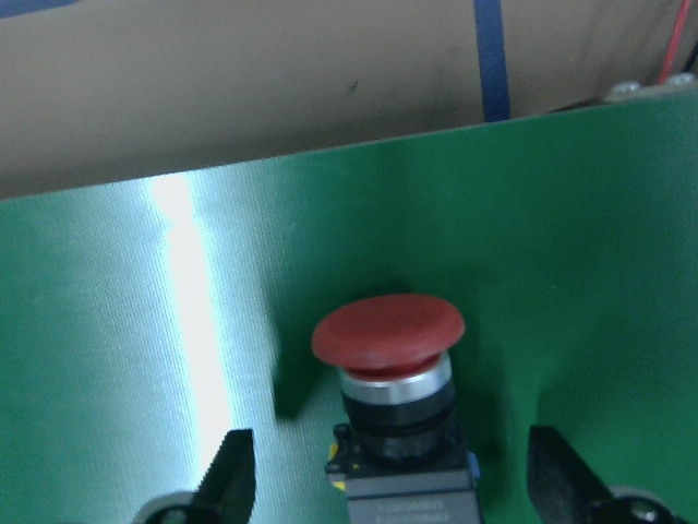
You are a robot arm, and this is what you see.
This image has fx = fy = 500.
Input: Checking: how far is the surface at [620, 149] from my camera right now? Give it in cm.
Output: 13.4 centimetres.
Input: Estimate the camera's range to the surface at [363, 376]. Give it in cm.
Output: 12.9 centimetres.
Input: What's the depth of the surface at [678, 178] in this frame? Give it in cm.
Output: 13.4 centimetres.
Input: From where this photo was taken, how far away is the surface at [31, 276]? Give it in cm.
Output: 15.7 centimetres.
Input: Looking at this photo, is the surface at [37, 457] or the surface at [594, 122] farther from where the picture was taken?
Output: The surface at [37, 457].
Input: I need to know if the surface at [106, 200] is closer than 40 centimetres to the camera.
Output: Yes.
